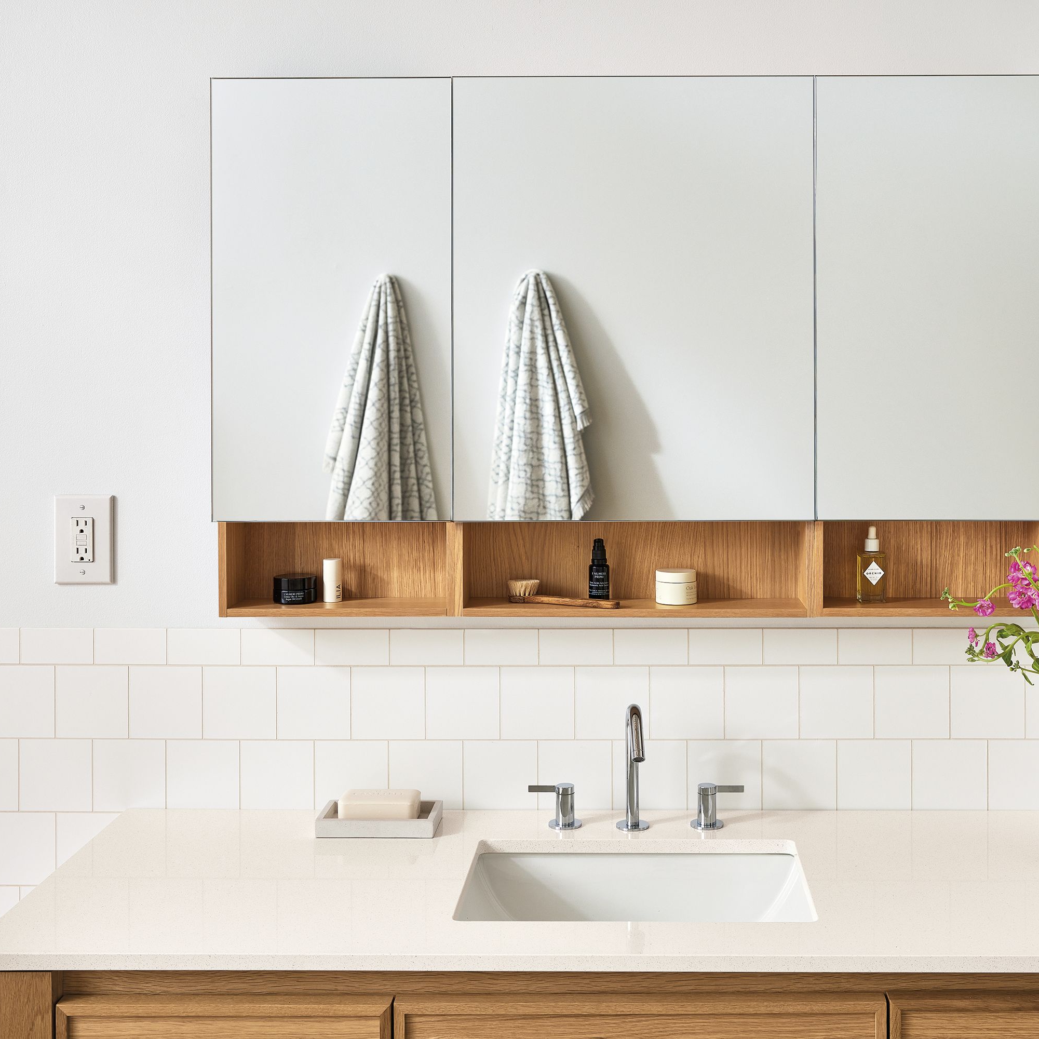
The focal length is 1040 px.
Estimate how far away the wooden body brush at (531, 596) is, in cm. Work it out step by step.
Edge pixels: (509, 595), (619, 602)
Real span across the view ≈ 19.6 cm
Span in pixels = √((619 − 509)² + (602 − 595)²) = 110 px
Distance = focal length × real span ÷ span in pixels = 1040 × 19.6 ÷ 110 = 185.3 cm
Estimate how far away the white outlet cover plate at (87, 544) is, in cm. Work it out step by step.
Edge pixels: (83, 495), (83, 584)
Real span across the view ≈ 16.1 cm
Span in pixels = 584 − 495 = 89 px
Distance = focal length × real span ÷ span in pixels = 1040 × 16.1 ÷ 89 = 188.1 cm
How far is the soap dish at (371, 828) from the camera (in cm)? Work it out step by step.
Edge pixels: (316, 820), (442, 818)
Real span across the view ≈ 21.5 cm
Span in pixels = √((442 − 316)² + (820 − 818)²) = 126 px
Distance = focal length × real span ÷ span in pixels = 1040 × 21.5 ÷ 126 = 177.5 cm
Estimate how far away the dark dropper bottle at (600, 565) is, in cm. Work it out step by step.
Edge pixels: (599, 538), (599, 599)
Real span across the view ≈ 10.8 cm
Span in pixels = 599 − 538 = 61 px
Distance = focal length × real span ÷ span in pixels = 1040 × 10.8 ÷ 61 = 184.1 cm
